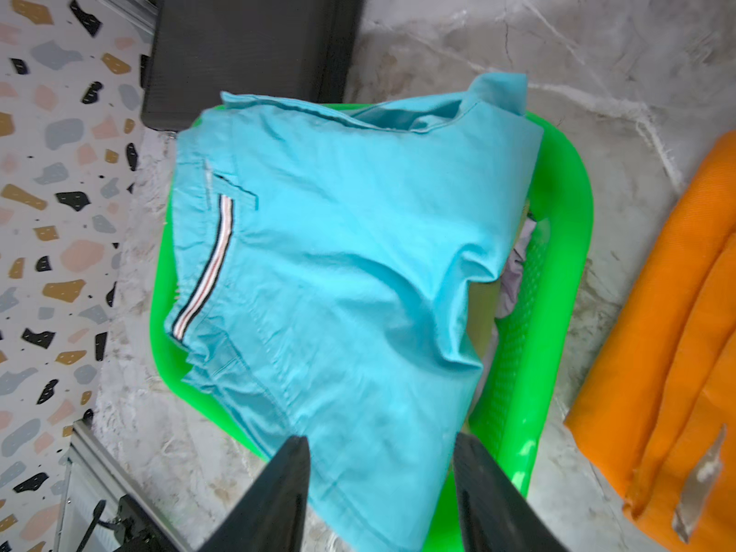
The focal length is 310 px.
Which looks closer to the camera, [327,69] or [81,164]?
[327,69]

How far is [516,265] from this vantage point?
23.3 cm

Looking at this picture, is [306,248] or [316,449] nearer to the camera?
[316,449]

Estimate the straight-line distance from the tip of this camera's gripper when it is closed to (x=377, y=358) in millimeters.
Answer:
112

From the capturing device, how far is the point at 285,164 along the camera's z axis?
0.239 m

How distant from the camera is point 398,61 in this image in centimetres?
32.1

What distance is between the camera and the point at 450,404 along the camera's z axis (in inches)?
6.93

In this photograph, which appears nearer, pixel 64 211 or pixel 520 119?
pixel 520 119

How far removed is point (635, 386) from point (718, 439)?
4.2 centimetres

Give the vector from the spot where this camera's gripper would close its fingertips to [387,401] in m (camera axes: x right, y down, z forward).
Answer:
(0.007, 0.024, 0.101)

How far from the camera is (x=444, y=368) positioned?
183mm

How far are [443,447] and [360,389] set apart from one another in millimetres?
63

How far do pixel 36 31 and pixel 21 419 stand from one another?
590 millimetres

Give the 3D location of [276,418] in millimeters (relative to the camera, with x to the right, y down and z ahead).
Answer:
(-72, 105, 250)

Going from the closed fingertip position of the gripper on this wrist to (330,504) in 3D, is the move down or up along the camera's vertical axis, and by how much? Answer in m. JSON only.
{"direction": "down", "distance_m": 0.086}

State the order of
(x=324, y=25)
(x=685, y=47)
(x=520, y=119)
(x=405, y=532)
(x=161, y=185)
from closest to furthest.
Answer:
(x=520, y=119) → (x=405, y=532) → (x=685, y=47) → (x=324, y=25) → (x=161, y=185)

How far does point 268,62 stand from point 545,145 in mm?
288

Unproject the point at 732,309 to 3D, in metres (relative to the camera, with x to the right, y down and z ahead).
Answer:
(0.219, 0.019, 0.174)

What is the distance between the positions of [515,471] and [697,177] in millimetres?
211

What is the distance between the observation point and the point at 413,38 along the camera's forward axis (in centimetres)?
31.4

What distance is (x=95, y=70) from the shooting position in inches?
20.81

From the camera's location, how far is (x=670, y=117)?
21.0 cm

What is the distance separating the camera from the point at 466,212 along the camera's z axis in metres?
0.160

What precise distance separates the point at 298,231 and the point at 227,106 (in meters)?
0.111

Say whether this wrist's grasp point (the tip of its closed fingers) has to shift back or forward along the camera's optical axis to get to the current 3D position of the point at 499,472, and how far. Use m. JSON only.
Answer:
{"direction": "back", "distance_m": 0.020}

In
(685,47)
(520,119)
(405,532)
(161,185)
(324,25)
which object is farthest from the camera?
(161,185)

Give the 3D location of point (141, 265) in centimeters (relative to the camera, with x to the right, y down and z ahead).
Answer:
(-38.2, -1.6, 54.6)
